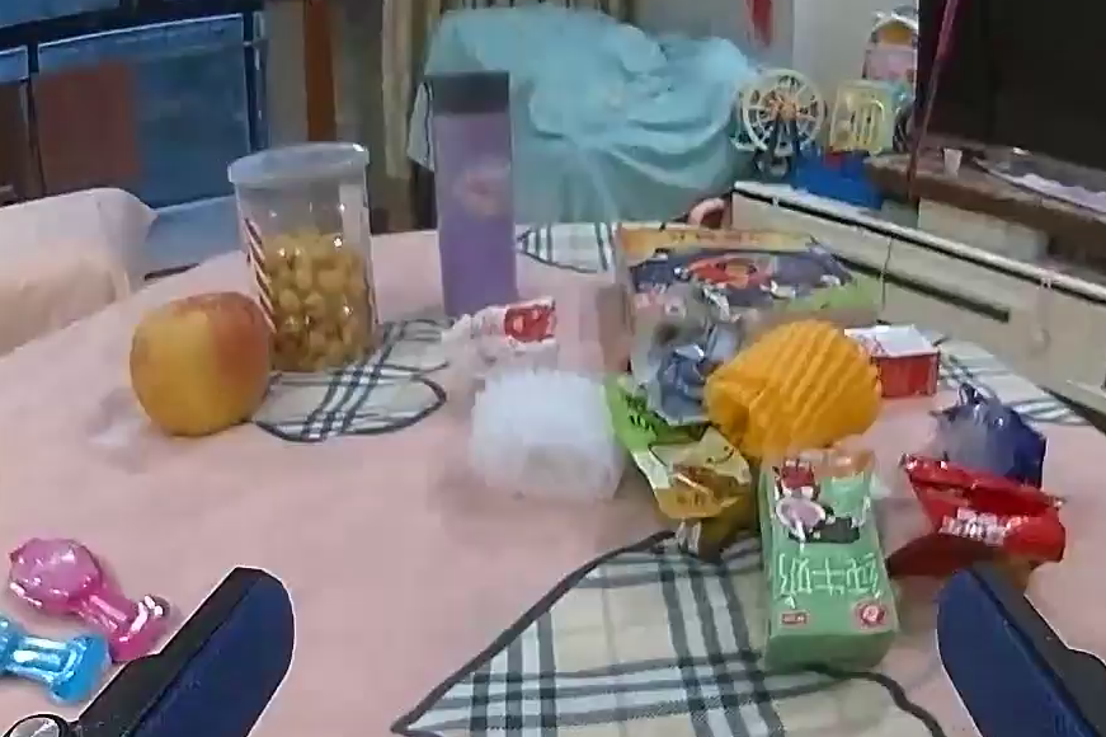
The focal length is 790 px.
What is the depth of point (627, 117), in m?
2.11
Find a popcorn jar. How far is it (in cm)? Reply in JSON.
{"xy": [305, 224], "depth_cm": 50.4}
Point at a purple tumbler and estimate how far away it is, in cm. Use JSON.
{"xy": [467, 104], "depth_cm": 55.8}
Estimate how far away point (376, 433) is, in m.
0.43
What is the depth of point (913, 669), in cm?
26.4
